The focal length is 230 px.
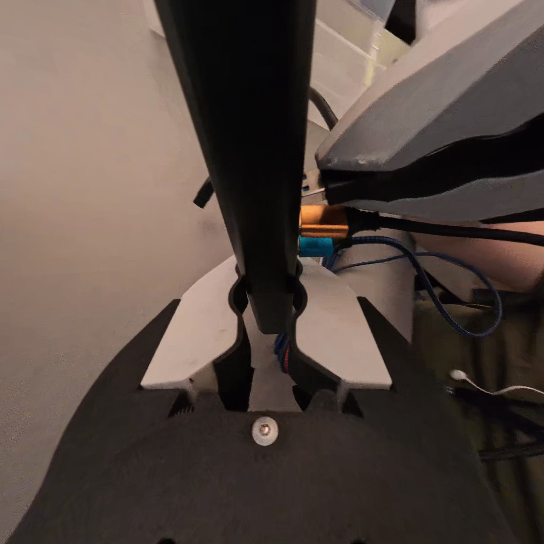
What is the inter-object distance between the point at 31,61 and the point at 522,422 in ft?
2.121

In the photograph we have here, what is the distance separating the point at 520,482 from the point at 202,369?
41.0 centimetres

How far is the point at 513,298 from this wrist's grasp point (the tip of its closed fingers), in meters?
0.399

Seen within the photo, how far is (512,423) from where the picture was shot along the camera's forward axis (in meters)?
0.263

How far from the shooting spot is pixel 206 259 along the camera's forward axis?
0.789ft

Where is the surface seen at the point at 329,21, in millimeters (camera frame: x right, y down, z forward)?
(90, -396, 361)

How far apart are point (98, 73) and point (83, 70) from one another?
0.043 ft

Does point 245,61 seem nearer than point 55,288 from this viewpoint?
Yes

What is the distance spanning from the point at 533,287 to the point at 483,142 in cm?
36.1

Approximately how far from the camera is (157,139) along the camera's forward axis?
25.2cm

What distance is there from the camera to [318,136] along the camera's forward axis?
1.081 feet

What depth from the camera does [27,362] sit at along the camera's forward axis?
177 mm

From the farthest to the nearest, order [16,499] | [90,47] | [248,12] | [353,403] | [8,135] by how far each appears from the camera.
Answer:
1. [90,47]
2. [8,135]
3. [16,499]
4. [353,403]
5. [248,12]

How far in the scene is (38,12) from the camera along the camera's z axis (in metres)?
0.241

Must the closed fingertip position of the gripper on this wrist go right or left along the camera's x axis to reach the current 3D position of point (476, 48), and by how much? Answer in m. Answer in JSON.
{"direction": "right", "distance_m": 0.038}

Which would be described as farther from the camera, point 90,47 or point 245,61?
point 90,47

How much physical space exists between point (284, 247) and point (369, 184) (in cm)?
3.3

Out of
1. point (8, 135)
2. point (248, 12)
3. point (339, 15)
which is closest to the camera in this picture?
point (248, 12)

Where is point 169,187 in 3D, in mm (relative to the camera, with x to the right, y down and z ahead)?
(-110, -91, 244)

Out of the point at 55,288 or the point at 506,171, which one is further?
the point at 55,288

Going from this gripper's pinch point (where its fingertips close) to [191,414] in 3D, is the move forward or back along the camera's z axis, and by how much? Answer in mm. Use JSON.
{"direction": "back", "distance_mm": 91}

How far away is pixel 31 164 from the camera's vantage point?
208 mm

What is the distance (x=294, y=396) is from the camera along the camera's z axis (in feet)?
0.781

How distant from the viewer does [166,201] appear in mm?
240

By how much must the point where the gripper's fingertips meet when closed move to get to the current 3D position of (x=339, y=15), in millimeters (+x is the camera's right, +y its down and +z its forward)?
(105, -388, 209)

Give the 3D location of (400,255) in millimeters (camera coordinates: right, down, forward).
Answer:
(183, -24, 325)

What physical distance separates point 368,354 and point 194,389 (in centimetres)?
5.2
